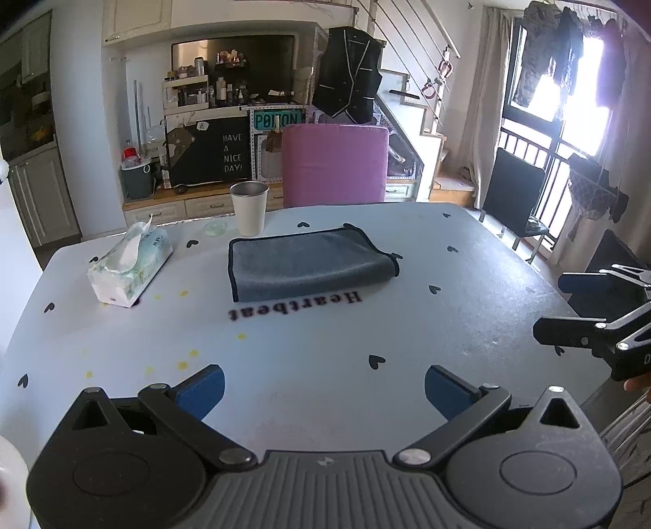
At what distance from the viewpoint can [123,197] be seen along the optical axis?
6.084ft

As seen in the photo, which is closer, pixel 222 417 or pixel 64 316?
pixel 222 417

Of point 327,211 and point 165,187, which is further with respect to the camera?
point 165,187

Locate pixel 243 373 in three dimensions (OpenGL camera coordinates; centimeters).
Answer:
(-10.9, -10.3, -39.0)

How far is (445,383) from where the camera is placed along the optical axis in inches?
4.75

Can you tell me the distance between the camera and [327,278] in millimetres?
520

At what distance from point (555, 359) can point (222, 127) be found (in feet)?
7.18

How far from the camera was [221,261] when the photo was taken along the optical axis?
0.57 meters

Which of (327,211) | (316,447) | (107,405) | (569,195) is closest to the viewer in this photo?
(107,405)

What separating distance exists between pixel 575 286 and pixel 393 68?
7.444 ft

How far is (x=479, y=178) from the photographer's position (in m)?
2.64

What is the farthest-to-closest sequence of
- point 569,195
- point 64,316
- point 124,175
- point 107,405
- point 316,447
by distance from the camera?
point 569,195 → point 124,175 → point 64,316 → point 316,447 → point 107,405

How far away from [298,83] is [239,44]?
0.59m

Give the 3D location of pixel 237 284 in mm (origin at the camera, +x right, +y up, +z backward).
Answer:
(-138, 20, -473)

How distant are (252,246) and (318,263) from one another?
0.14 m

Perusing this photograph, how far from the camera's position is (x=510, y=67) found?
1.90 m

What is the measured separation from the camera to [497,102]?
7.005 ft

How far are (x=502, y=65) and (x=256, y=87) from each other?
2314mm

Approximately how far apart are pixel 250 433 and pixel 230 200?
6.749 feet

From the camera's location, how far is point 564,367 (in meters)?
0.42

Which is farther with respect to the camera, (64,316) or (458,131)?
(458,131)

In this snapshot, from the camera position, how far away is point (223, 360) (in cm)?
40.3

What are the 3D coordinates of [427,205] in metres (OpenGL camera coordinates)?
(0.310, 0.273, -0.846)
